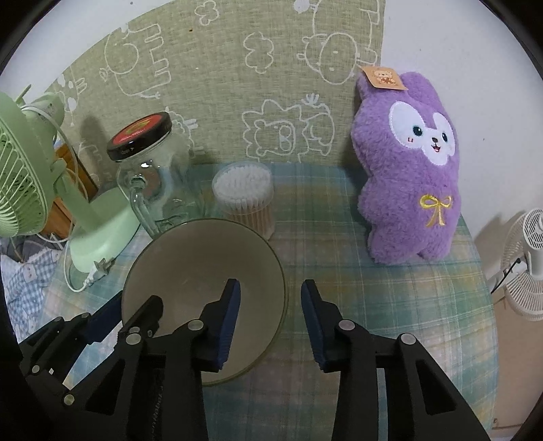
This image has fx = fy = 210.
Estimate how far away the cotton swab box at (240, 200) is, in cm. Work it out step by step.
Real span ~ 5.0 cm
Endpoints: (216, 201), (271, 199)
Span in the image = sqrt((271 - 216)**2 + (201 - 199)**2) = 55 px
Distance = focal length * real span / span in the image = 210 * 5.0 / 55 = 19.1 cm
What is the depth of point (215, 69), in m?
0.189
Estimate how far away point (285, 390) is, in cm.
13.8
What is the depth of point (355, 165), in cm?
28.4
